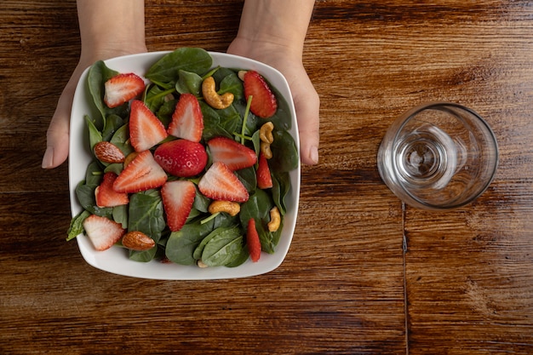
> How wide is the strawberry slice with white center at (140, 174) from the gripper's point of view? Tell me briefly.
Maybe 2.6cm.
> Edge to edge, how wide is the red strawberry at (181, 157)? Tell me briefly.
2.8cm, roughly.
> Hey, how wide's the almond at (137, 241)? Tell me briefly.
About 1.4cm, judging by the image.
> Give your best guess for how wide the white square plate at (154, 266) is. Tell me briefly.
Close to 20.5cm.
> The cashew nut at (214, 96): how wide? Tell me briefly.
Probably around 1.5cm.
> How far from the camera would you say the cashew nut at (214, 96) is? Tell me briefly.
58.8cm from the camera.
